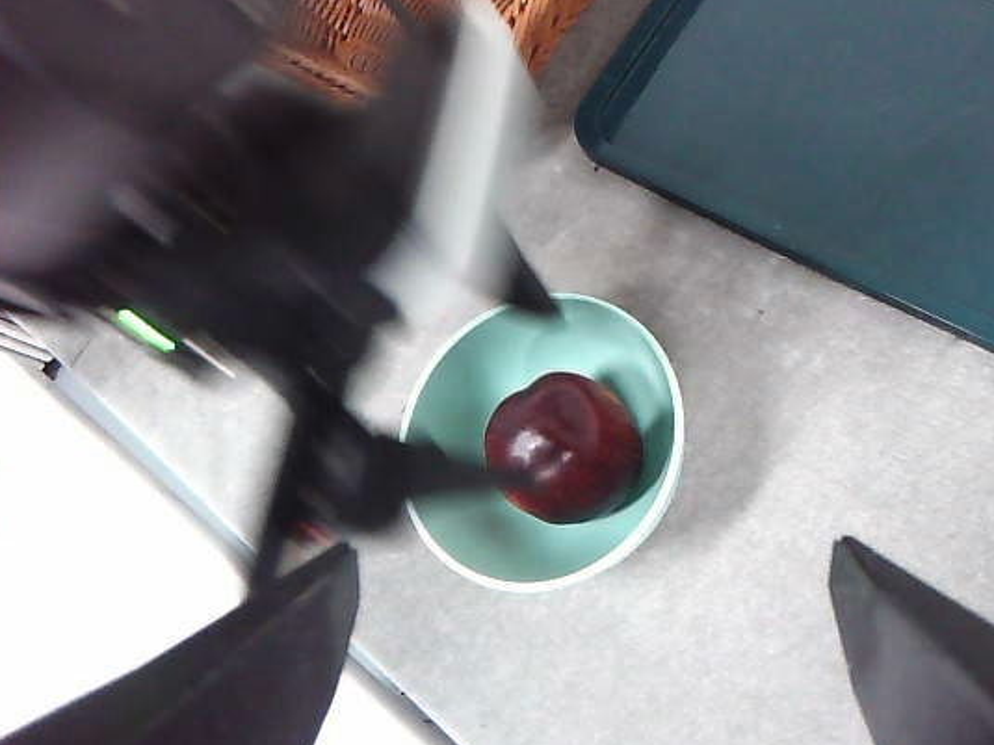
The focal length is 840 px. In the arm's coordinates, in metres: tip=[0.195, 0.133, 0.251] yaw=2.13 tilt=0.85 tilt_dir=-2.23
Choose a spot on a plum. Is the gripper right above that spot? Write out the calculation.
Plum: pixel (563, 448)
Spot straight below the gripper: (806, 672)
Offset right in the picture ≈ -0.076 m
Offset up in the picture ≈ 0.076 m
Picture right, in the arm's axes = (cos(yaw), sin(yaw)) = (cos(2.13), sin(2.13)) = (-0.531, 0.848)
Picture up, in the arm's axes = (-sin(yaw), cos(yaw)) = (-0.848, -0.531)
Move = offset right × picture right + offset up × picture up = -0.076 × (-0.531, 0.848) + 0.076 × (-0.848, -0.531) = (-0.024, -0.105) m
Target = tip + move = (0.195, 0.133) + (-0.024, -0.105) = (0.171, 0.028) m
Length of the move = √((-0.024)² + (-0.105)²) = 0.108 m
Lined up (within 0.02 m)? 0.108 ≥ 0.02, so no
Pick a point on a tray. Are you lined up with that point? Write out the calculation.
Tray: pixel (915, 129)
Spot straight below the gripper: (806, 672)
Offset right in the picture ≈ 0.068 m
Offset up in the picture ≈ 0.226 m
Picture right, in the arm's axes = (cos(yaw), sin(yaw)) = (cos(2.13), sin(2.13)) = (-0.531, 0.848)
Picture up, in the arm's axes = (-sin(yaw), cos(yaw)) = (-0.848, -0.531)
Move = offset right × picture right + offset up × picture up = 0.068 × (-0.531, 0.848) + 0.226 × (-0.848, -0.531) = (-0.228, -0.062) m
Target = tip + move = (0.195, 0.133) + (-0.228, -0.062) = (-0.033, 0.071) m
Length of the move = √((-0.228)² + (-0.062)²) = 0.236 m
Lined up (within 0.02 m)? 0.236 ≥ 0.02, so no
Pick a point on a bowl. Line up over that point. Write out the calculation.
Bowl: pixel (454, 537)
Spot straight below the gripper: (806, 672)
Offset right in the picture ≈ -0.130 m
Offset up in the picture ≈ 0.049 m
Picture right, in the arm's axes = (cos(yaw), sin(yaw)) = (cos(2.13), sin(2.13)) = (-0.531, 0.848)
Picture up, in the arm's axes = (-sin(yaw), cos(yaw)) = (-0.848, -0.531)
Move = offset right × picture right + offset up × picture up = -0.130 × (-0.531, 0.848) + 0.049 × (-0.848, -0.531) = (0.027, -0.136) m
Target = tip + move = (0.195, 0.133) + (0.027, -0.136) = (0.222, -0.003) m
Length of the move = √(0.027² + (-0.136)²) = 0.139 m
Lined up to begin with (within 0.02 m)? 0.139 ≥ 0.02, so no
